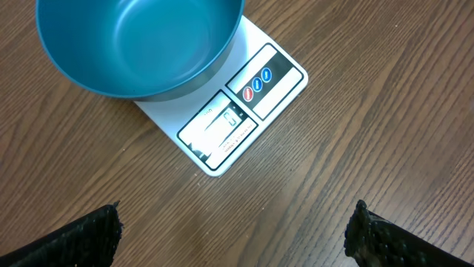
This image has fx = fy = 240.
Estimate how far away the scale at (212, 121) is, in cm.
25.9
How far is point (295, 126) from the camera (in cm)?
26.5
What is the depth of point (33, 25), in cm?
30.5
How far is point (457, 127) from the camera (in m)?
0.257
